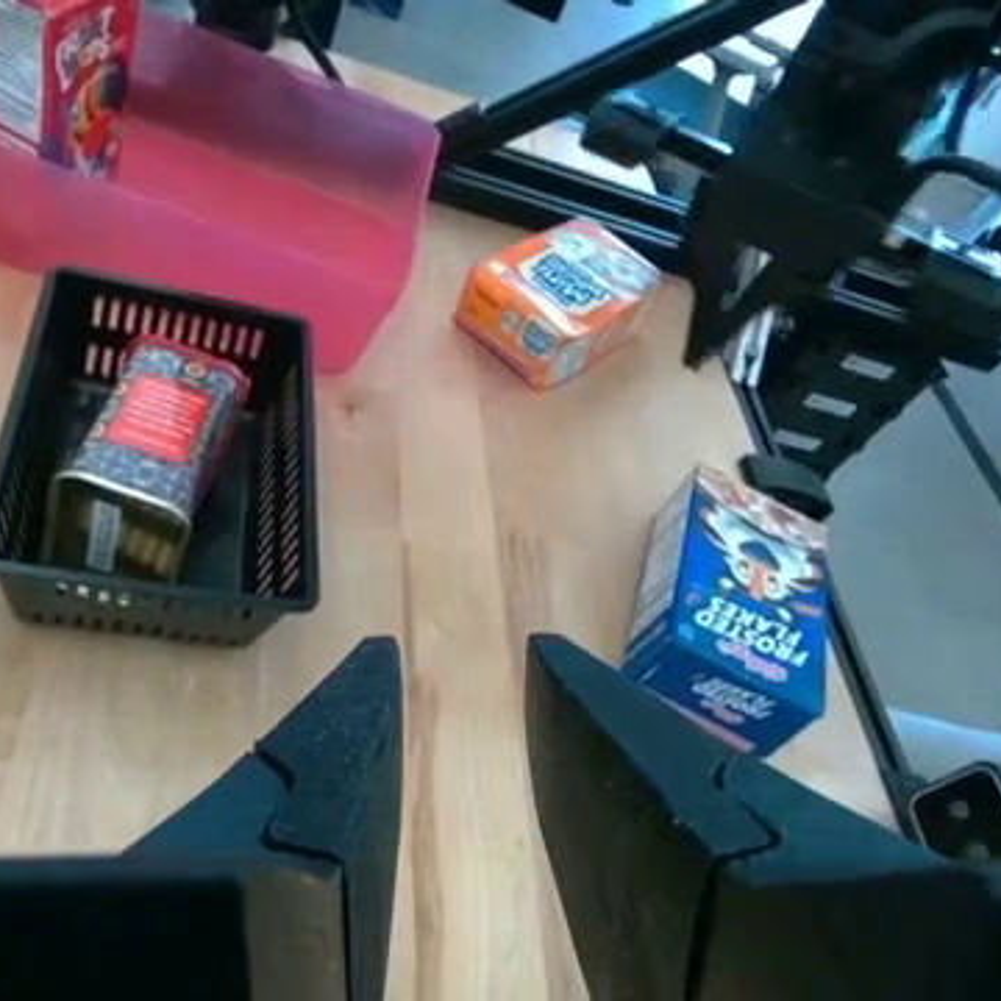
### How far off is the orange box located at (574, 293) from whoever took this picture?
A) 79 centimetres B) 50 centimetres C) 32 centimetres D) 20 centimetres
B)

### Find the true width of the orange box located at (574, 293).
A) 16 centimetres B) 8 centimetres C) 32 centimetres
B)

